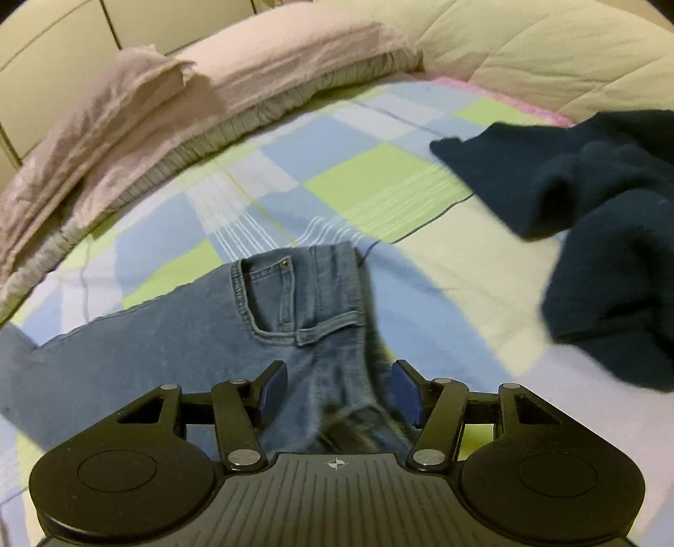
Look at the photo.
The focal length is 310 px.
Looking at the point at (385, 245) and the bed located at (379, 189), the camera sits closer to the point at (385, 245).
Looking at the point at (193, 333) and the point at (388, 198), the camera sits closer to the point at (193, 333).
Looking at the point at (585, 288) and the point at (323, 120), the camera sits closer to the point at (585, 288).
Looking at the point at (204, 335) and the point at (225, 413), the camera sits closer to the point at (225, 413).
The actual distance between the bed located at (379, 189) and the point at (225, 413) is close to 30 centimetres.
